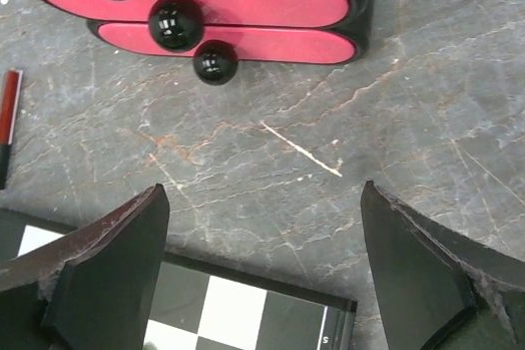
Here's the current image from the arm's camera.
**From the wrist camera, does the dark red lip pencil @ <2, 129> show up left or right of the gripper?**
left

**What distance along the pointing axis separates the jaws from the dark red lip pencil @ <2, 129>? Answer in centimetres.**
15.3 cm

